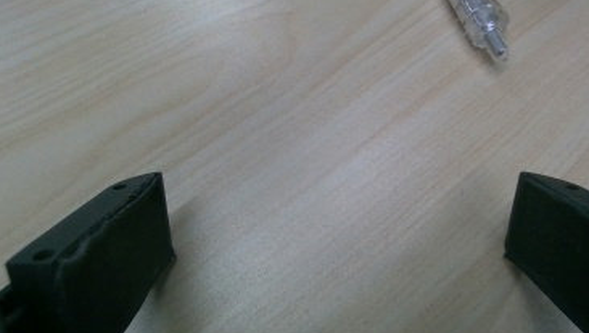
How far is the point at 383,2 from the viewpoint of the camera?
0.143m

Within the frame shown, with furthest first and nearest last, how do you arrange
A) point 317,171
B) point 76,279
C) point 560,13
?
point 560,13 → point 317,171 → point 76,279

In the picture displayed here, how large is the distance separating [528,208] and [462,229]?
2.7 centimetres

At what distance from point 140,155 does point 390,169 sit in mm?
81

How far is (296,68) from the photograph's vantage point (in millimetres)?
129

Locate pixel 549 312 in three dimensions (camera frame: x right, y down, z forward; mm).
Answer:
(69, 39, 92)

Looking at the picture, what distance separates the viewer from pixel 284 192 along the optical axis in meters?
0.108

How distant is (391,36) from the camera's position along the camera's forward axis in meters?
0.135

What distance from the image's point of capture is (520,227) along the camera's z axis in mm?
80

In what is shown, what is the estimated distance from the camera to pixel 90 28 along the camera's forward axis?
13.9 cm

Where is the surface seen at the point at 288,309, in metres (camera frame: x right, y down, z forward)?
(-0.001, 0.038, 0.094)

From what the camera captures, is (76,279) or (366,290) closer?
(76,279)

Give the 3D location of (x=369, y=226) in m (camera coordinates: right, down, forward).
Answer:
(0.022, 0.018, 0.103)

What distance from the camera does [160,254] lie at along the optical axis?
83 millimetres

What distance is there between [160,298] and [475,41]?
13.8 cm

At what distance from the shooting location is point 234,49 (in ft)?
0.438

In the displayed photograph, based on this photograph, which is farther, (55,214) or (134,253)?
(55,214)

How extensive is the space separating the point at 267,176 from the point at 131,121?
0.170 feet

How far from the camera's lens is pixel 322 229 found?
0.103m

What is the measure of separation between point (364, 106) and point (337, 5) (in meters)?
0.051

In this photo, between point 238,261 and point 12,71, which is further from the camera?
point 12,71

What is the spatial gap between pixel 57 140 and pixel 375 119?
107 millimetres

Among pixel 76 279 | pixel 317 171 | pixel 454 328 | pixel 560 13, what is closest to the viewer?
pixel 76 279
